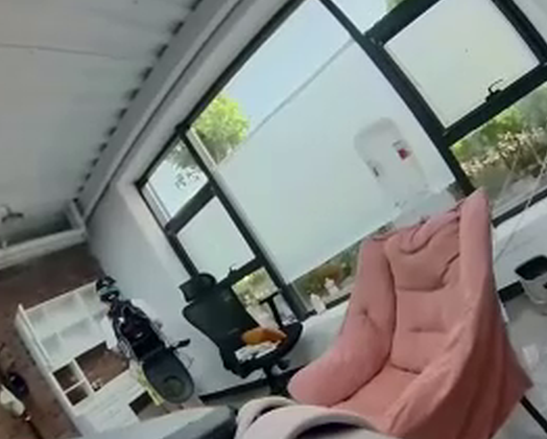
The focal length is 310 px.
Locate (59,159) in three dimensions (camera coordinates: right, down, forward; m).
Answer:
(-2.061, -0.627, 2.686)

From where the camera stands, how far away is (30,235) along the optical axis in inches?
122.23

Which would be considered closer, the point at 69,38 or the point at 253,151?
the point at 69,38

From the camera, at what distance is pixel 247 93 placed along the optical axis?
8.852 ft

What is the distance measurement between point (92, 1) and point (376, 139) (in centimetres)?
192.9

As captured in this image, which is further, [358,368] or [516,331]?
[516,331]

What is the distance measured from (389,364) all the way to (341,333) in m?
0.221

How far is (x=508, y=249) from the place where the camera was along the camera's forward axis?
1696mm

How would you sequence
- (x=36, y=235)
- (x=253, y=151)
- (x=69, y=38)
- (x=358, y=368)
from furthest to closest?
1. (x=36, y=235)
2. (x=253, y=151)
3. (x=69, y=38)
4. (x=358, y=368)

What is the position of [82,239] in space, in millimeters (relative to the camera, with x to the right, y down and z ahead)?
(-2347, 205, 3485)

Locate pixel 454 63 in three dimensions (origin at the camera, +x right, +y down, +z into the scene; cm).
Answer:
(120.6, -105.3, 191.0)

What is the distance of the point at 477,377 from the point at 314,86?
2271 millimetres

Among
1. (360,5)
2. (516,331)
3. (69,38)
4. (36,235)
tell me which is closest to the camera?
(516,331)

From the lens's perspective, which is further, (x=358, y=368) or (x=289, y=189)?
(x=289, y=189)

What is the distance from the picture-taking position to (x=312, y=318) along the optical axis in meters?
2.623

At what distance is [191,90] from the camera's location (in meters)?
2.667

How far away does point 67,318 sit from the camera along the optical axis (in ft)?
9.515

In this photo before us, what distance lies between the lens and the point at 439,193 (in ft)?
5.284

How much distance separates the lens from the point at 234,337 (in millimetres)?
2284

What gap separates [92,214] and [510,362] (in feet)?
13.235

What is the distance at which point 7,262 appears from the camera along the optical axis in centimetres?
270.1

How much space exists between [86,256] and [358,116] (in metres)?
3.487

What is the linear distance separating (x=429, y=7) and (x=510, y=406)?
2.310 metres
